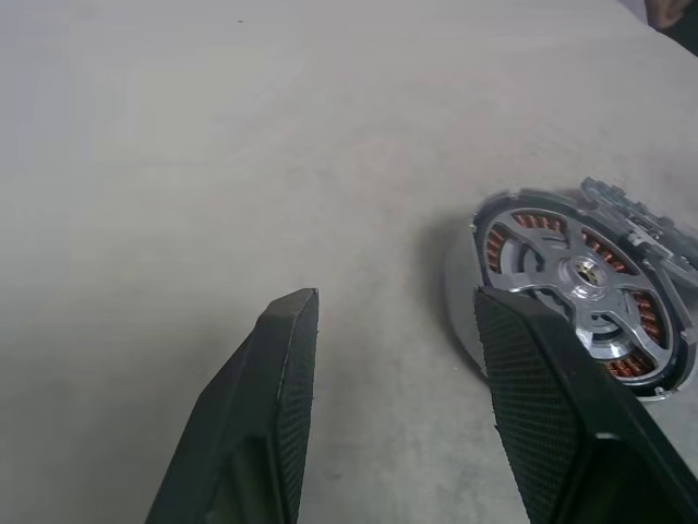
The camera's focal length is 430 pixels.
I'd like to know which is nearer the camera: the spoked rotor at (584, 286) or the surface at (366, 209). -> the spoked rotor at (584, 286)
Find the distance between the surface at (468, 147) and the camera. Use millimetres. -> 245 millimetres
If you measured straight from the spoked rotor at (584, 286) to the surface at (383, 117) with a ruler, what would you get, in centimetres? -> 14.2 centimetres
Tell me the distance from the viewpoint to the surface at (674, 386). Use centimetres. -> 14.4 centimetres
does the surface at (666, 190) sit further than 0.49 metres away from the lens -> no
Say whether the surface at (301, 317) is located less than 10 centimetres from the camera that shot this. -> yes
